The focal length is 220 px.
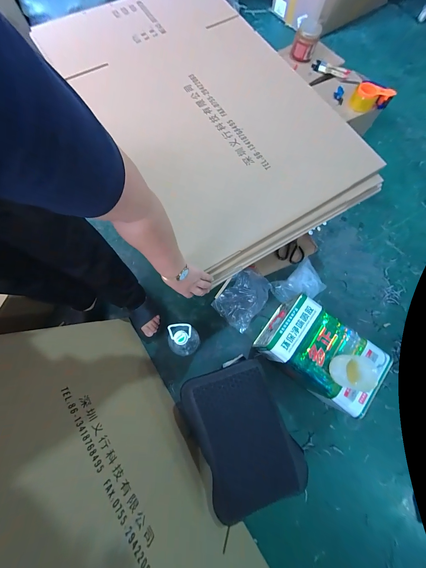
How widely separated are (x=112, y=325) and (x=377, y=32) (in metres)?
2.299

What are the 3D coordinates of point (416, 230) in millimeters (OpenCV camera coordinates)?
(977, -257, 1073)

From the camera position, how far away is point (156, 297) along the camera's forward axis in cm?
101.2

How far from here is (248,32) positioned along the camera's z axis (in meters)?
0.816

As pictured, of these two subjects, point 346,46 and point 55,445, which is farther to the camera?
point 346,46

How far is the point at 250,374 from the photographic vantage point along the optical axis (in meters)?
0.709

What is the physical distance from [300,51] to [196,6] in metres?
0.497

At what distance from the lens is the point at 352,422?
2.860 ft

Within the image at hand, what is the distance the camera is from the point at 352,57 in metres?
1.434

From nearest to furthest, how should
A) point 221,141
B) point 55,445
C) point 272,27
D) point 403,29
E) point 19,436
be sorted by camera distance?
point 19,436, point 55,445, point 221,141, point 403,29, point 272,27

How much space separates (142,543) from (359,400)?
0.670 meters

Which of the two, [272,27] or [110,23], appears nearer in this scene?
[110,23]

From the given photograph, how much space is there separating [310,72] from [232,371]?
1.374m

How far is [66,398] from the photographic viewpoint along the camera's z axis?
0.551m

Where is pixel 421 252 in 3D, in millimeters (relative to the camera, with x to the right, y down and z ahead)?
(974, -145, 1040)

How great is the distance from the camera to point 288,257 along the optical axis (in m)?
0.930

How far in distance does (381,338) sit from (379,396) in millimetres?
235

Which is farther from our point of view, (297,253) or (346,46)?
(346,46)

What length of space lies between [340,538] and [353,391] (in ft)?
1.900

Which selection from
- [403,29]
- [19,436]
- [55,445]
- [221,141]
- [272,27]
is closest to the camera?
[19,436]

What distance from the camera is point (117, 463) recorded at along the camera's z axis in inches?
22.20

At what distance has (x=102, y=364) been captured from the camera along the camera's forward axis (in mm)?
675

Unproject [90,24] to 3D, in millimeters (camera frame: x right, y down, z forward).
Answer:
(-445, -947, 811)
